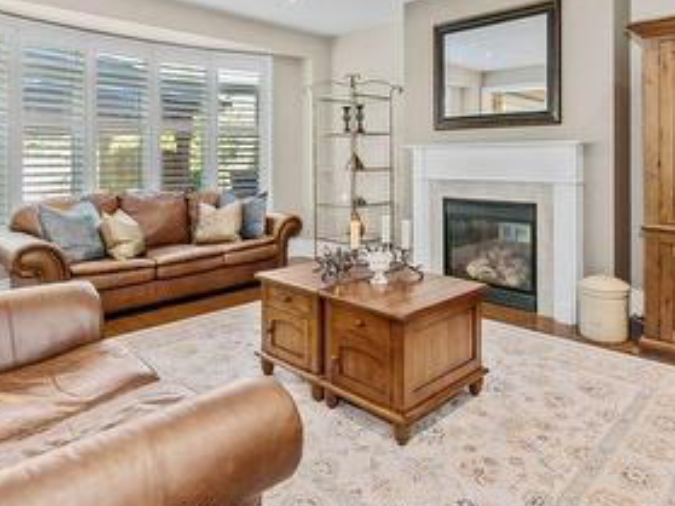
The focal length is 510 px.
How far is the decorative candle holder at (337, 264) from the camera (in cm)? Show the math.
Edges: (315, 264), (365, 264)
Actual size: about 26.3 cm
Size in pixels = 365 - 315 = 50 px
Distance from the camera = focal length * actual size / size in pixels = 510 * 26.3 / 50 = 268.3 cm
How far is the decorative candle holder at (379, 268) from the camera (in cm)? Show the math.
Edges: (379, 246), (379, 285)
Actual size: about 19.4 cm
Size in pixels = 285 - 246 = 39 px
Distance from the camera = focal length * actual size / size in pixels = 510 * 19.4 / 39 = 253.7 cm
